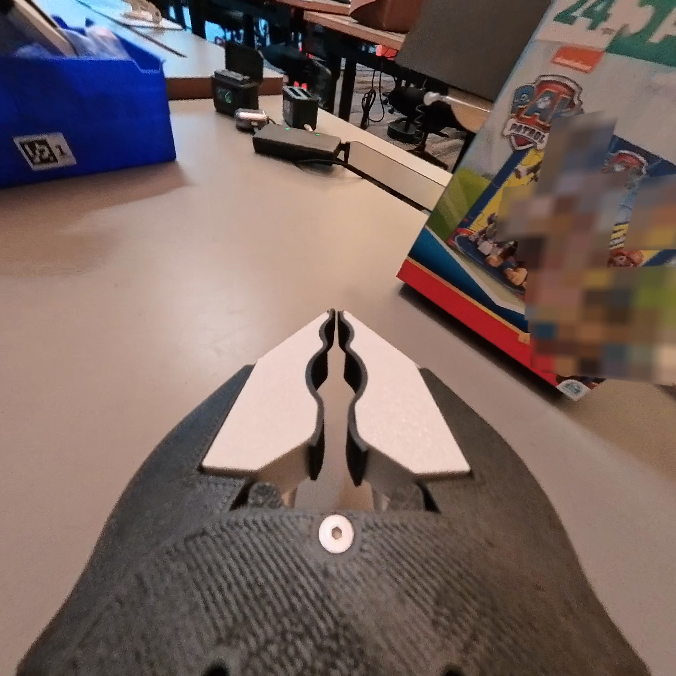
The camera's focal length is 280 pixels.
From the surface at 143,367 to the table at 219,256 it is 13 centimeters.
From the surface at 403,94 to the surface at 38,72 it is 206 centimeters.
From the surface at 48,71 to the surface at 419,258 it is 39 centimeters.
From the surface at 151,54 to the surface at 95,221 it is 21 centimeters.
The distance from the camera to the table at 219,256 is 28 centimeters.
The scene depth at the surface at 151,54 is 32 centimeters.
The depth of the surface at 48,71 is 26 centimeters.
For the surface at 419,258 versus the surface at 143,367, closer to the camera is the surface at 143,367.
